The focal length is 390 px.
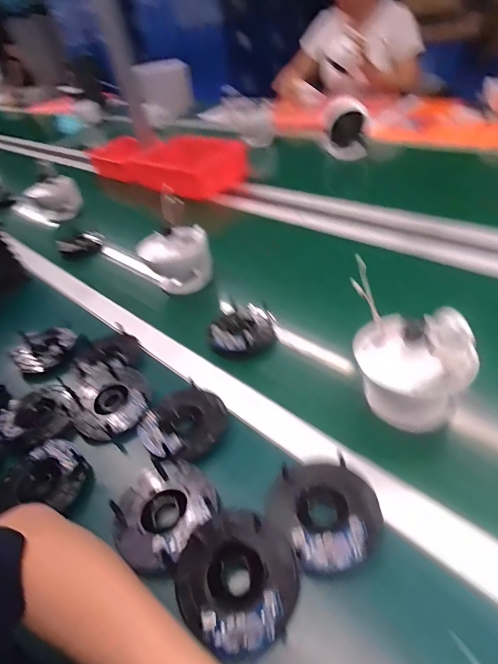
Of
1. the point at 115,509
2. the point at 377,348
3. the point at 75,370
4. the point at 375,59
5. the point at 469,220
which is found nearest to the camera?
the point at 115,509

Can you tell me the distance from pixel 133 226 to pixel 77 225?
266 millimetres

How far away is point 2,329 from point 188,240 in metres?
0.541

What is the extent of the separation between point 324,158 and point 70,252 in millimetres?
741

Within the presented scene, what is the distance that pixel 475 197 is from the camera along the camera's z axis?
1031 millimetres

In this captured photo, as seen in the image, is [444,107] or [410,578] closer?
[410,578]

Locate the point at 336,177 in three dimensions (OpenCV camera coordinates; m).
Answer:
(0.260, -0.457, 1.163)

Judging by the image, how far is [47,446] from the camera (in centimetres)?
46.7

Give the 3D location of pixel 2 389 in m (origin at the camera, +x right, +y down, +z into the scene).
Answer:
(-0.360, 0.084, 0.573)

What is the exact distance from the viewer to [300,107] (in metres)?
1.487

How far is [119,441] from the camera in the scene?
49.4 centimetres

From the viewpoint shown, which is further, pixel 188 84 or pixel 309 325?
pixel 188 84

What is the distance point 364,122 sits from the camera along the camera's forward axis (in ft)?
3.427

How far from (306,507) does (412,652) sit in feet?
0.424

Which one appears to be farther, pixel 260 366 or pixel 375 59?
pixel 375 59

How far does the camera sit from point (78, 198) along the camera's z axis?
3.788 feet

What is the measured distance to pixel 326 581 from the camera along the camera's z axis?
0.334 m

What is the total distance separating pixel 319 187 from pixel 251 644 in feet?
3.778

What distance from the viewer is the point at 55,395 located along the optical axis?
543 mm

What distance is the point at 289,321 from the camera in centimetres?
99.1

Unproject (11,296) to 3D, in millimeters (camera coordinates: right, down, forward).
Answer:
(-533, -80, 881)

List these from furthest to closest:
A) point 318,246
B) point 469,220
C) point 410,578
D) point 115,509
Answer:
point 469,220 → point 318,246 → point 115,509 → point 410,578

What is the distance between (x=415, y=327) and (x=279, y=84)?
1.403 metres
